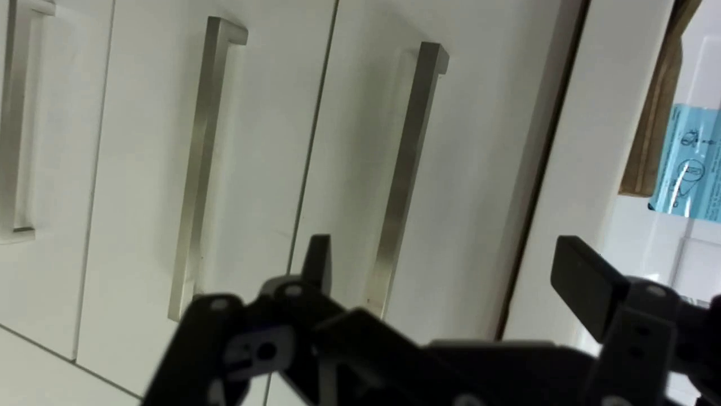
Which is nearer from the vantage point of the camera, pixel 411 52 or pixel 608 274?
pixel 608 274

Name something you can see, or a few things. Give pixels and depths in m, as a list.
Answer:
- top drawer (468, 225): 0.279 m
- white counter (595, 124): 0.236 m

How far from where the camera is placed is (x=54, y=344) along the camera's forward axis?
50.1cm

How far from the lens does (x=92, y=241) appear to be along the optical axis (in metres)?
0.447

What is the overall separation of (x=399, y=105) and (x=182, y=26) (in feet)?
0.740

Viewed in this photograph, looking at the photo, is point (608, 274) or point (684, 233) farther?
point (684, 233)

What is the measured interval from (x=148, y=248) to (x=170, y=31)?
0.686 ft

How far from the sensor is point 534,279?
9.98 inches

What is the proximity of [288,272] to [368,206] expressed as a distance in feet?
0.301

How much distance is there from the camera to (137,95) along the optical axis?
403 mm

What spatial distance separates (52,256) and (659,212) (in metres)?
0.638

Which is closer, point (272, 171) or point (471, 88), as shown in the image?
point (471, 88)

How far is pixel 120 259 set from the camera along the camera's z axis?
43.2 centimetres

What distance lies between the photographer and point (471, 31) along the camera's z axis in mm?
277

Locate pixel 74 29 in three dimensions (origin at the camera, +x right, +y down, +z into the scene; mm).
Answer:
(-304, -185, 437)

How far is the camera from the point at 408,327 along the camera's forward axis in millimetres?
307

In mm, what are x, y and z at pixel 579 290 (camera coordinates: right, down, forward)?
(73, 29, 140)

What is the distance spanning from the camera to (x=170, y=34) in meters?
0.384
